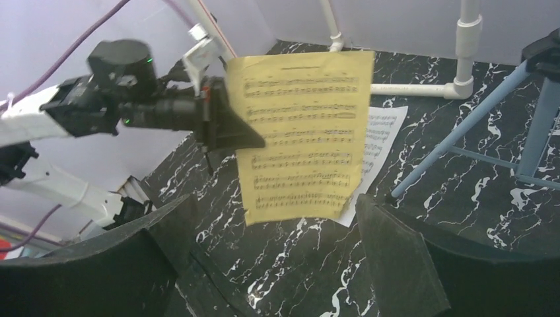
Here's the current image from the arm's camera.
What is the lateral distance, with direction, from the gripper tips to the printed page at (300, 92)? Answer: 3.4 centimetres to the right
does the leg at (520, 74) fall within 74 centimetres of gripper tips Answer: yes
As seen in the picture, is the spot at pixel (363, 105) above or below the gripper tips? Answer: above
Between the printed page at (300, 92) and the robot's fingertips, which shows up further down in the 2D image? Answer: the robot's fingertips
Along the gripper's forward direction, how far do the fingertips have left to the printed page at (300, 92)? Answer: 26.4 centimetres
